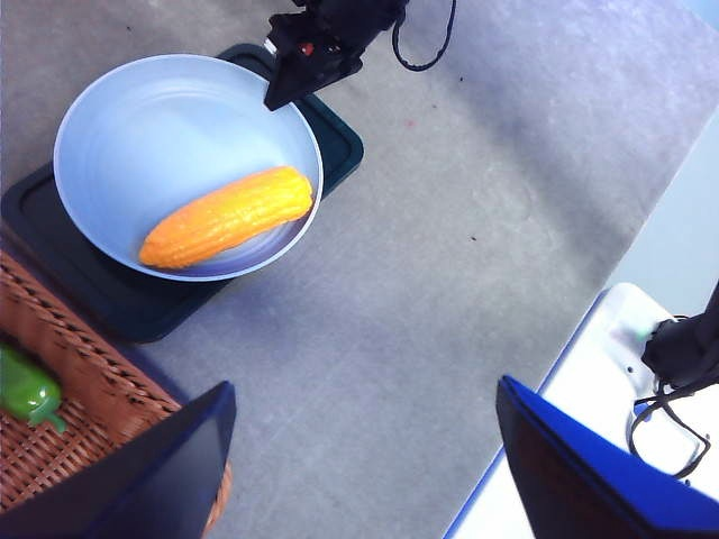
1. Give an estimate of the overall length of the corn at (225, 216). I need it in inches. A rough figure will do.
around 6in
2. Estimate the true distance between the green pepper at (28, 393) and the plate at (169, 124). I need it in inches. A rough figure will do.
around 10in
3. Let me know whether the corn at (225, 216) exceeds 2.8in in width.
no
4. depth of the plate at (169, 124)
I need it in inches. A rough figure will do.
around 18in
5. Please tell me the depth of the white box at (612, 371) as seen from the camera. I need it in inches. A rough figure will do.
around 19in
